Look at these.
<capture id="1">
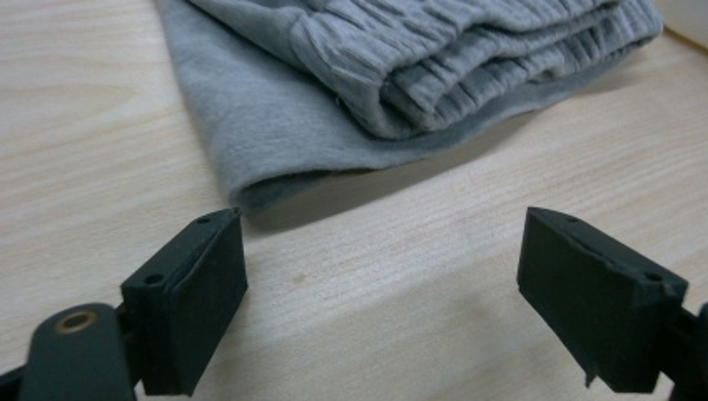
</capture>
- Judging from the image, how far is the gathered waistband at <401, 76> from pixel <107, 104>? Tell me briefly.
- About 4.2 inches, straight-line.
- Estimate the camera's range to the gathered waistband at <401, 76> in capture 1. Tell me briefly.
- 4.2 inches.
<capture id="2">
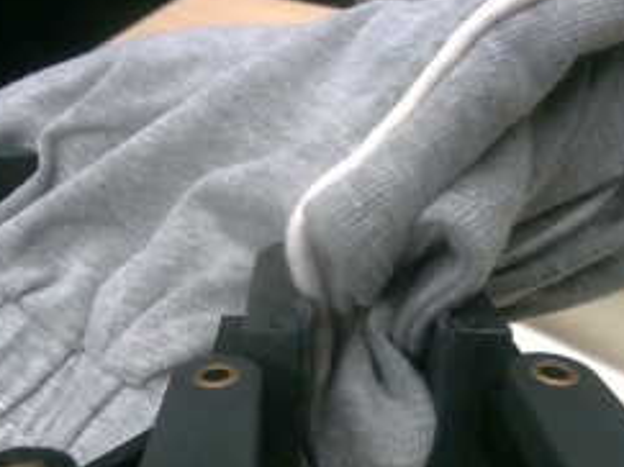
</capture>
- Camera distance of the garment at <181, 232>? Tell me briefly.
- Around 4.1 inches.
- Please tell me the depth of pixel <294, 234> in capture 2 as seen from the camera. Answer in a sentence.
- I'd estimate 3.1 inches.
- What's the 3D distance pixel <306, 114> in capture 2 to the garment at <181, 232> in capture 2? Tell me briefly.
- Around 1.3 inches.
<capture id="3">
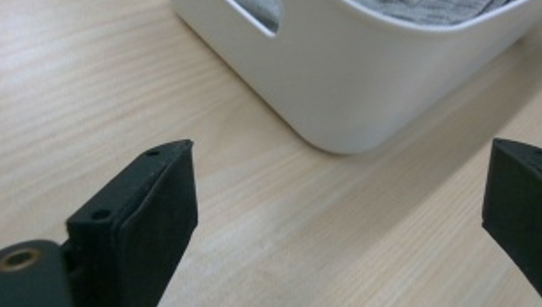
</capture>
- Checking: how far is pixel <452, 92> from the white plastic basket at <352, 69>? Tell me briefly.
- Best guess: 5.4 inches.
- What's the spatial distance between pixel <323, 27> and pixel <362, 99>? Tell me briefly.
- Looks like 1.5 inches.
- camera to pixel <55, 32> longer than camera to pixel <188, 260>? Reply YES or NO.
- YES
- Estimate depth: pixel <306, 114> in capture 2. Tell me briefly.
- 4.2 inches.
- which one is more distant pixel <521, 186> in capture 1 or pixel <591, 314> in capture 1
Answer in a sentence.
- It would be pixel <521, 186> in capture 1.
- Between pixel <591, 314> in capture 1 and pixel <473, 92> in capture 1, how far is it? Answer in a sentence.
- I'd say 3.1 inches.
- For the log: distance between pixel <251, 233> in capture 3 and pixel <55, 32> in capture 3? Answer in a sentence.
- It comes to 6.7 inches.
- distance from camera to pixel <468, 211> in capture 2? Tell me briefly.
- 2.9 inches from the camera.
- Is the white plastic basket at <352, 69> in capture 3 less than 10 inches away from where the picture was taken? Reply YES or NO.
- YES
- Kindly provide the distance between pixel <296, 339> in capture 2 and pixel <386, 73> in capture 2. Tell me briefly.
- approx 2.0 inches
